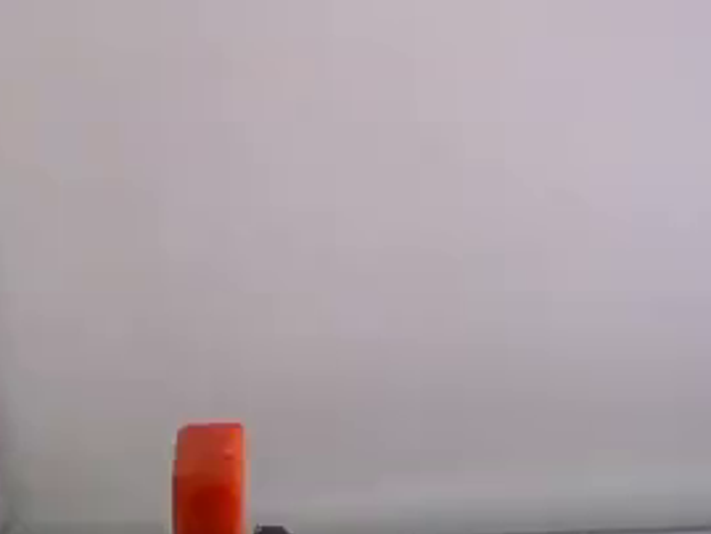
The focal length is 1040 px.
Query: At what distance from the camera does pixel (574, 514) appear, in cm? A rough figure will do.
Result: 98 centimeters from the camera.
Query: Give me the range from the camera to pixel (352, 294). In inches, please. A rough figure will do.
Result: That's 36 inches.
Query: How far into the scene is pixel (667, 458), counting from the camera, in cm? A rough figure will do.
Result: Pixel (667, 458) sits about 95 centimeters away.
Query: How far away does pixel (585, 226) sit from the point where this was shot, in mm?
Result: Its depth is about 889 millimeters.
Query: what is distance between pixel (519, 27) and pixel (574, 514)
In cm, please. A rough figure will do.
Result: I'd say 44 centimeters.
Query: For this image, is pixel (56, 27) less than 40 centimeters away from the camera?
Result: no
